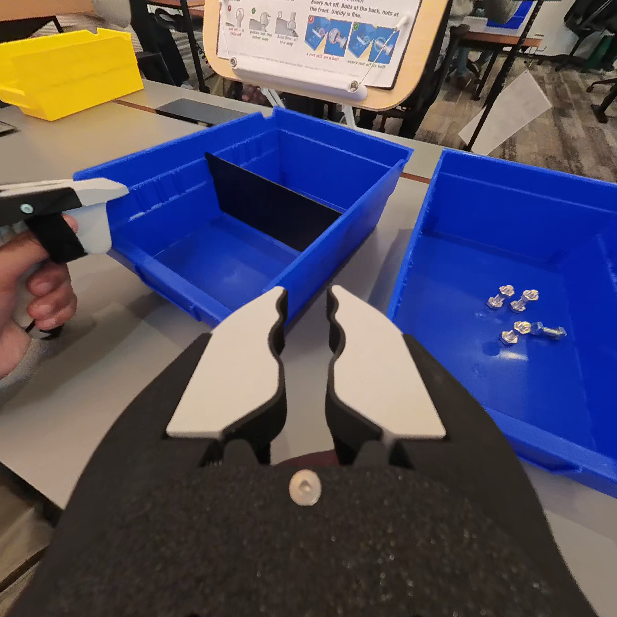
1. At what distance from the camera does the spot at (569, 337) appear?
277 mm
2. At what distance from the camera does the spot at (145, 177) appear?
270 mm
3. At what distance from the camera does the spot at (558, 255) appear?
336 mm
